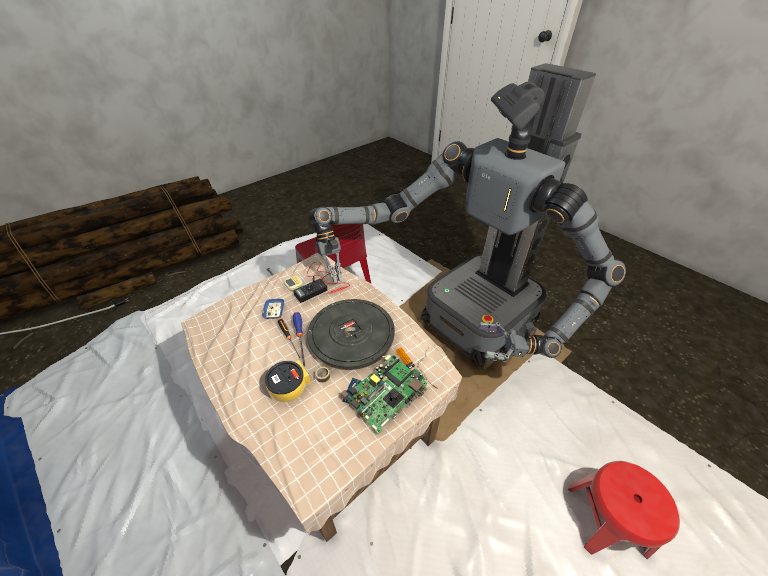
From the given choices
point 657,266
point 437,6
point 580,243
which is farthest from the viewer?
point 437,6

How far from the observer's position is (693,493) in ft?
4.182

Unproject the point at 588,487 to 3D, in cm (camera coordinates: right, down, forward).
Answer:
(67.4, 65.8, 119.6)

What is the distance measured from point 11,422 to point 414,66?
3.340 metres

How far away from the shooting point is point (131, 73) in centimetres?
209.8

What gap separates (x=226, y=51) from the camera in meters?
2.349

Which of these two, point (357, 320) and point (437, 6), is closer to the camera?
point (357, 320)

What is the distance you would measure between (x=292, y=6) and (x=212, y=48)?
0.635 meters

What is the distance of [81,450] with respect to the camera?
4.543 feet

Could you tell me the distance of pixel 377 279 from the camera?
2.080m

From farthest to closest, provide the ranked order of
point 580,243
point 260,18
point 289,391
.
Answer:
1. point 260,18
2. point 580,243
3. point 289,391

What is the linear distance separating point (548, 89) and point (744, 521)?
1568 mm

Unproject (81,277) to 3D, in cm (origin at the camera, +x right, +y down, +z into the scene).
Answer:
(-163.6, -5.7, 196.2)

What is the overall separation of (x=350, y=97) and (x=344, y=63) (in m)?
0.263

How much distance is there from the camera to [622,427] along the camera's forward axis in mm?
1451

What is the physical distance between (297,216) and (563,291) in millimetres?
1787

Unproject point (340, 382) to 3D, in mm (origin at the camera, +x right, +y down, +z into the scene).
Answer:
(-131, 285, 1093)

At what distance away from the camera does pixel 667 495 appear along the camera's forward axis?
1.077 meters

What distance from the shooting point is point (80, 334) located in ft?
5.919

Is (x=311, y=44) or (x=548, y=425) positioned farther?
(x=311, y=44)

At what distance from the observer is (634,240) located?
2322mm

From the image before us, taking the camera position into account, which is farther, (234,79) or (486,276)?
(234,79)

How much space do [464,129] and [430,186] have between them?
170.1 cm
